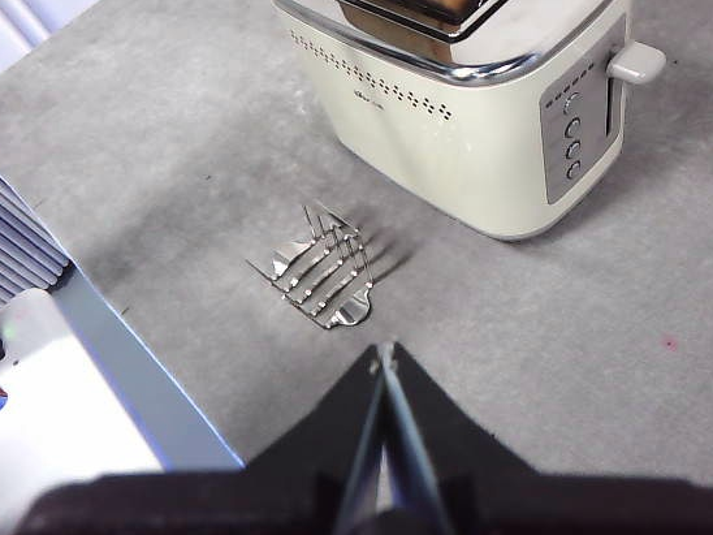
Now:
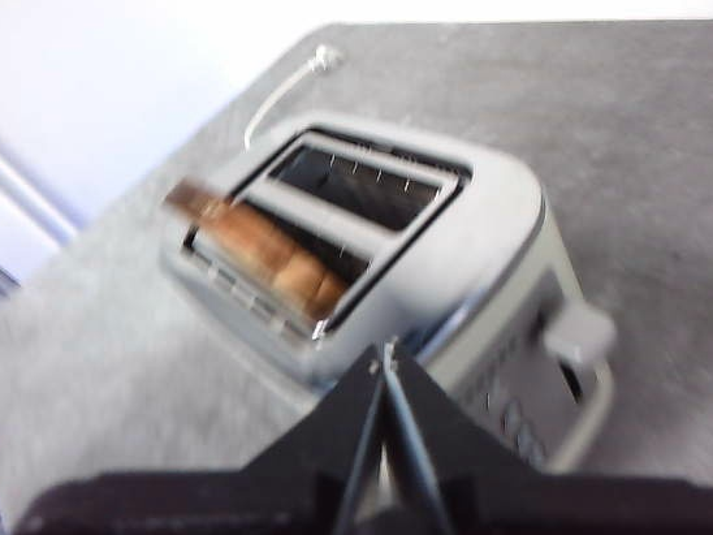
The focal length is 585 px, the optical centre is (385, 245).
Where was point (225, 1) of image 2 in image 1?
out of view
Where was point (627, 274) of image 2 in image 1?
hidden
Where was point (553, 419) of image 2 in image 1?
[591, 144]
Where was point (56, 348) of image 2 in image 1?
[81, 114]
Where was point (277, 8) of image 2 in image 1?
out of view
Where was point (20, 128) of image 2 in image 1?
out of view
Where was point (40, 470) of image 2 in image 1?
[91, 209]
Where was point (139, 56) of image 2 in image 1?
out of view
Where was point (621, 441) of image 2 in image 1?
[620, 184]
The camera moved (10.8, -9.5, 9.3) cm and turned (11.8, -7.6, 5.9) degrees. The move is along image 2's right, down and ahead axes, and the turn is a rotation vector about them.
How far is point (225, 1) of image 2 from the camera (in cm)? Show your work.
Match in image 1: out of view, so can't triangulate
Estimated depth ≈ 125.0 cm
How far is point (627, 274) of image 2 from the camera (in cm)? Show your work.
Match in image 1: hidden, so can't triangulate
Estimated depth ≈ 42.8 cm
